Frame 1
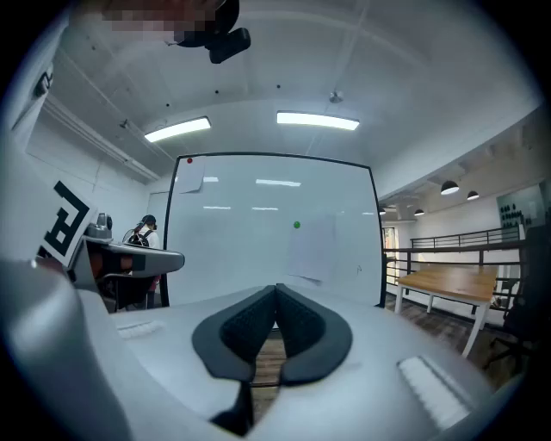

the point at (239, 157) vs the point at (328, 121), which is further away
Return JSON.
{"estimate": "point at (328, 121)"}

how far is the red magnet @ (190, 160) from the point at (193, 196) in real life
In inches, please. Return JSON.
{"estimate_in": 8.7}

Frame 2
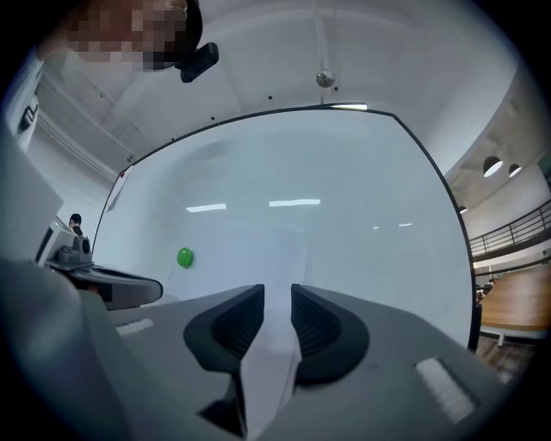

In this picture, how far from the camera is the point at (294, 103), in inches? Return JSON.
{"estimate_in": 61.1}

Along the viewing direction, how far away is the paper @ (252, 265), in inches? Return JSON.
{"estimate_in": 6.3}

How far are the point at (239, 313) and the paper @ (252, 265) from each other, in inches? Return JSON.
{"estimate_in": 3.7}

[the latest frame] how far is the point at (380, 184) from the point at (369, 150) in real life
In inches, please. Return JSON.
{"estimate_in": 3.3}

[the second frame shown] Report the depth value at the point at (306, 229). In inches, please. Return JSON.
{"estimate_in": 6.7}

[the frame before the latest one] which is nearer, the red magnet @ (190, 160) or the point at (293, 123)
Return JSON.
{"estimate": "red magnet @ (190, 160)"}

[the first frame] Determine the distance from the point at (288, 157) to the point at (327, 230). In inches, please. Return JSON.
{"estimate_in": 17.0}

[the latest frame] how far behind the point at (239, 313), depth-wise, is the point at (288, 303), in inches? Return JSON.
{"estimate_in": 2.8}

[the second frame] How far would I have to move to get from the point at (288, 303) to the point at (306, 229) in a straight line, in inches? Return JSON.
{"estimate_in": 3.8}

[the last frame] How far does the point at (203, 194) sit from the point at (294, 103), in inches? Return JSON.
{"estimate_in": 85.7}

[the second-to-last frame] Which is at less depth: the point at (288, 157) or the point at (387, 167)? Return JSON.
{"estimate": "point at (288, 157)"}

